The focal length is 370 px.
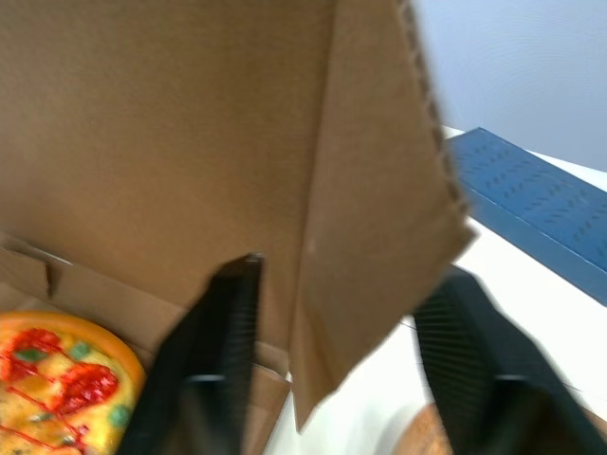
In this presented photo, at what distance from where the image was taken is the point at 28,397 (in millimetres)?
198

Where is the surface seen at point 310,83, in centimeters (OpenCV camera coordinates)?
(0.1, -3.1, 7.8)

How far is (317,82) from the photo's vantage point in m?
0.077

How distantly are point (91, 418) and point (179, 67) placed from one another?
0.639ft

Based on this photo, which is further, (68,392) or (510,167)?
(510,167)

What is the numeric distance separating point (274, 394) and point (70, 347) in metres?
0.123

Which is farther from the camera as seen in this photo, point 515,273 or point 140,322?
point 515,273

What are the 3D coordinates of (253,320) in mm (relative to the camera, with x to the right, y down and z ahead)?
(-11, 19, 78)

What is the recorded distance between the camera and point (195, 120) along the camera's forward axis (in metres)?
0.096

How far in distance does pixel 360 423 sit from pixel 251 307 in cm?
18.7

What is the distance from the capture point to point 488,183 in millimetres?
427

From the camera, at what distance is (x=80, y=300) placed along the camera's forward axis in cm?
24.0

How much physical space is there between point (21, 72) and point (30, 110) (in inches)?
0.58

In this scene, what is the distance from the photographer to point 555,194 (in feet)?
1.416

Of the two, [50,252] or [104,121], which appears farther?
[50,252]

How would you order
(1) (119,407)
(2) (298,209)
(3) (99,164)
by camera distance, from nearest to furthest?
1. (2) (298,209)
2. (3) (99,164)
3. (1) (119,407)

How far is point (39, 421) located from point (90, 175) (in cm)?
14.4

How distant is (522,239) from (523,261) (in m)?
0.024

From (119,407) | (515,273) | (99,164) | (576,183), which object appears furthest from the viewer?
(576,183)

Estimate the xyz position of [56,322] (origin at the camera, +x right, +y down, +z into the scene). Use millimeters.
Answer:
(-150, 56, 222)

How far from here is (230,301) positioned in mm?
72

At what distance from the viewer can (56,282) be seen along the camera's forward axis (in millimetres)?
239

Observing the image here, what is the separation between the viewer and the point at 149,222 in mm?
155
